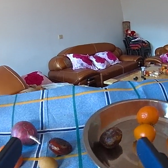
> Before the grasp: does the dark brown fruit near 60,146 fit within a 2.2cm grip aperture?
no
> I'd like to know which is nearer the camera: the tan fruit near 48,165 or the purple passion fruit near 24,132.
the tan fruit
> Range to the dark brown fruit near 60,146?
21.5cm
